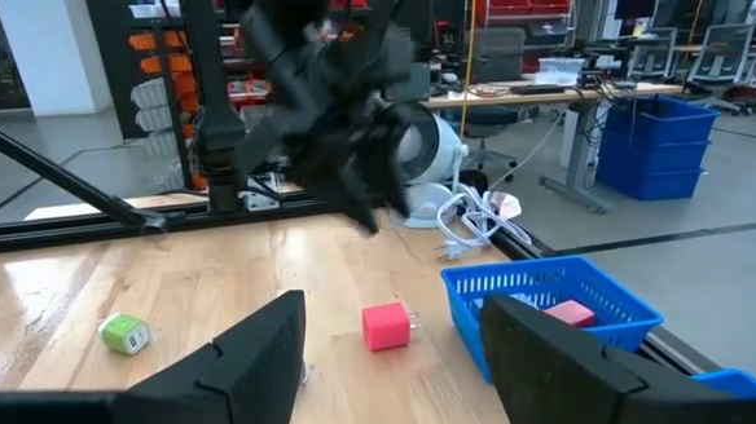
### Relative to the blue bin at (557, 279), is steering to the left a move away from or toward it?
away from

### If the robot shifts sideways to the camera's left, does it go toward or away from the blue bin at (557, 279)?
away from

